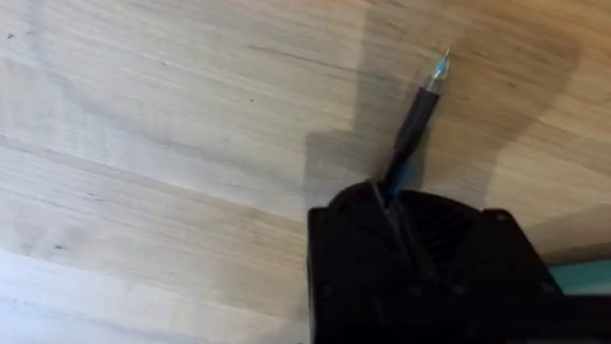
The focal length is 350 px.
Relative to the camera, the dark pen at (418,115) sits at a depth of 179 mm.
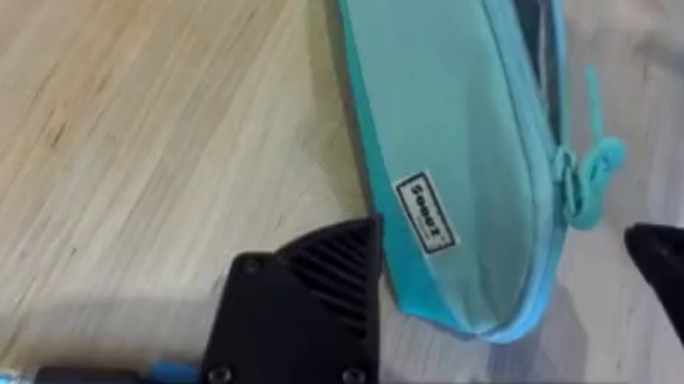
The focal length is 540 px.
Relative to the camera, the dark pen at (95,380) sits at a depth of 206 mm.
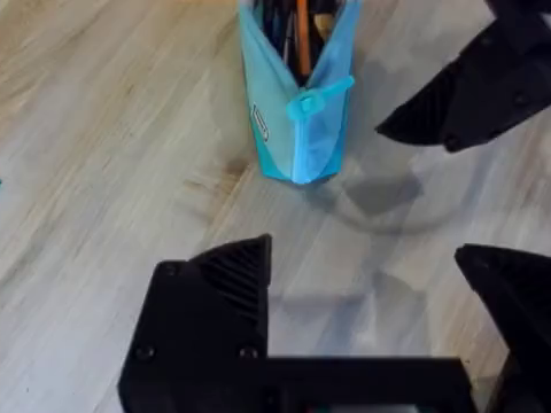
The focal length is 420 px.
Relative to the camera, the bag at (297,109) sits at a depth of 319 mm.
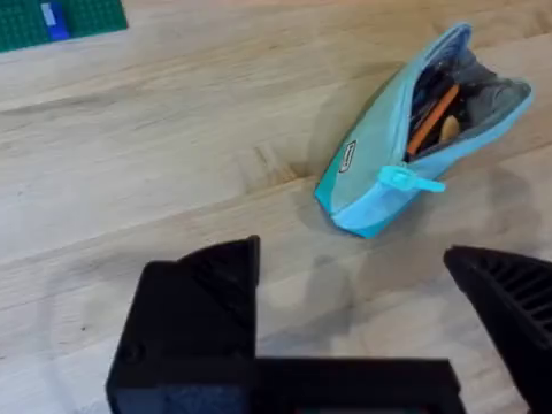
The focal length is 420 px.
Relative to the camera, the orange pen at (431,119) sits at a depth of 440 mm.
